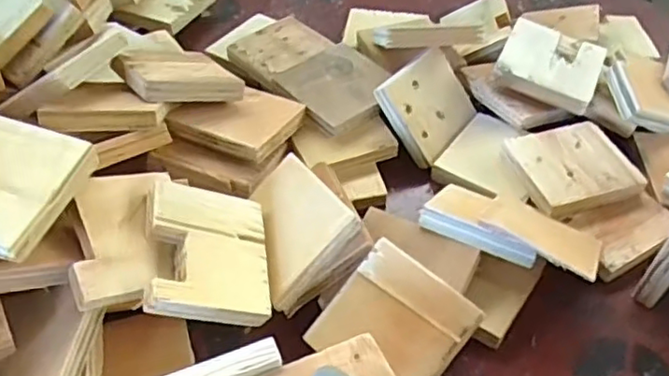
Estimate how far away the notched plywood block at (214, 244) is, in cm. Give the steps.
Endpoints: (206, 190), (206, 321)
True size ~ 8.9 cm
Apparent size = 321 - 190 = 131 px
Focal length ~ 640 px
Distance = focal length * true size / apparent size = 640 * 8.9 / 131 = 43.5 cm
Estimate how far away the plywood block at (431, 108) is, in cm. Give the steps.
Endpoints: (402, 68), (450, 143)
True size ~ 8.3 cm
Apparent size = sqrt((450 - 402)**2 + (143 - 68)**2) = 89 px
Distance = focal length * true size / apparent size = 640 * 8.3 / 89 = 59.7 cm
